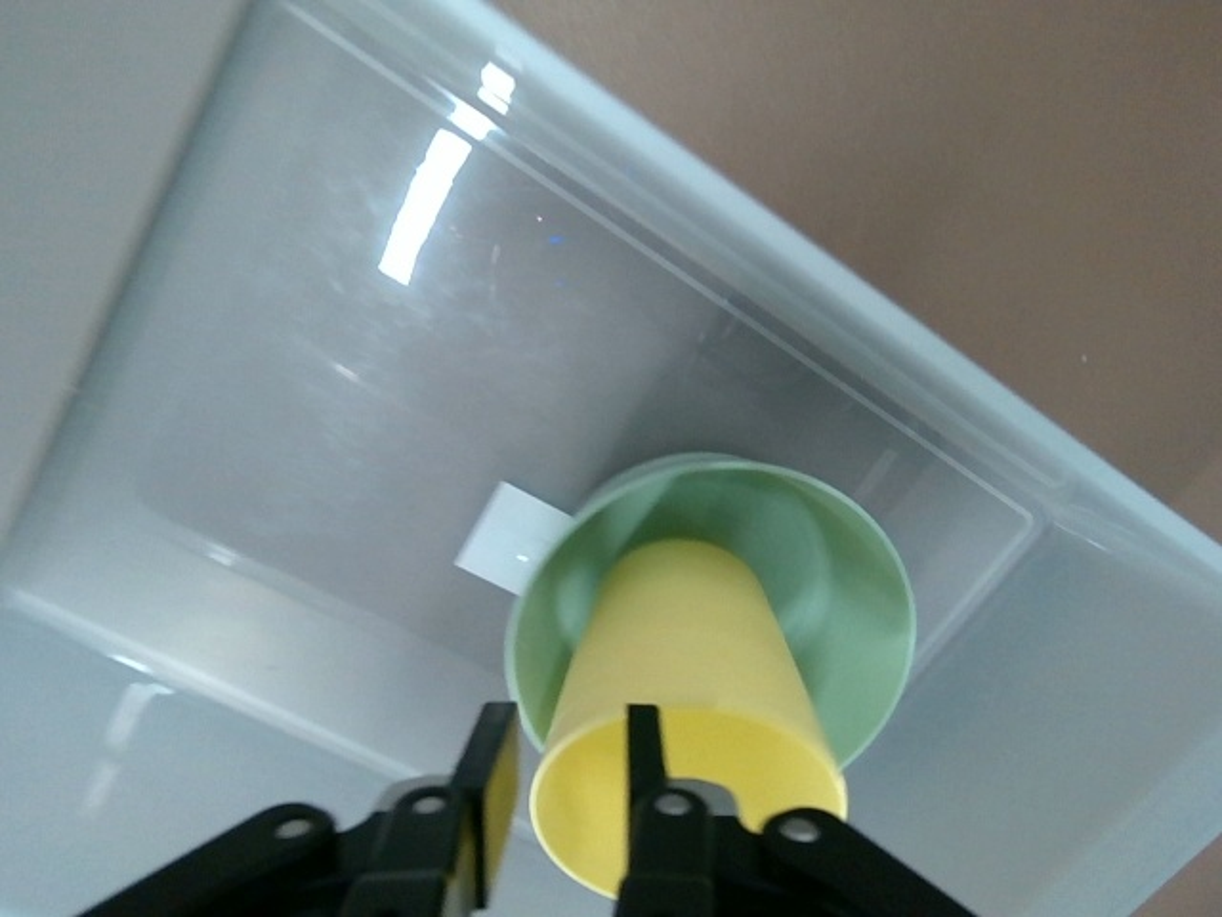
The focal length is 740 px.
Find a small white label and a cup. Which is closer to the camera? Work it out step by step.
Small white label: pixel (506, 539), depth ≈ 23.9 cm
Cup: pixel (688, 669), depth ≈ 17.3 cm
Compare the depths: 17.3 < 23.9
Answer: cup
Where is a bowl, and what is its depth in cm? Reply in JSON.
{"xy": [850, 593], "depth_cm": 24.5}
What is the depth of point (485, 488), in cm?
23.2
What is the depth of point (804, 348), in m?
0.228
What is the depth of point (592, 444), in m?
0.233
